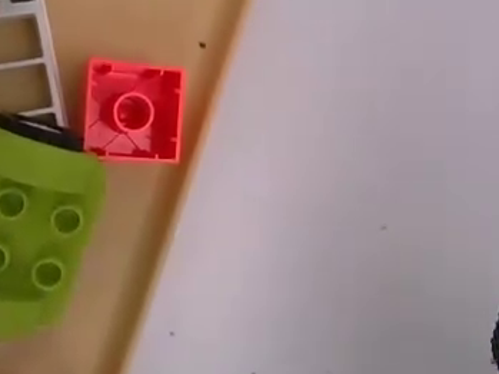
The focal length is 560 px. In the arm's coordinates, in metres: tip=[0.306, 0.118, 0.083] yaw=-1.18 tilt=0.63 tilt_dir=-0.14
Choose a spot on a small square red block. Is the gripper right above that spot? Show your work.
Small square red block: at (132, 112)
Going straight down, the gripper lands at: (122, 237)
Gap right in the image ≈ 0.000 m
Gap up in the image ≈ 0.043 m
Image right, in the arm's axes = (cos(yaw), sin(yaw)) = (cos(-1.18), sin(-1.18)) = (0.381, -0.925)
Image up, in the arm's axes = (-sin(yaw), cos(yaw)) = (0.925, 0.381)
Move = gap right × image right + gap up × image up = 0.000 × (0.381, -0.925) + 0.043 × (0.925, 0.381) = (0.040, 0.016) m
Goal = tip + move = (0.306, 0.118) + (0.040, 0.016) = (0.346, 0.134) m
Distance to move = √(0.040² + 0.016²) = 0.043 m
Lined up (within 0.02 m)? 0.043 ≥ 0.02, so no
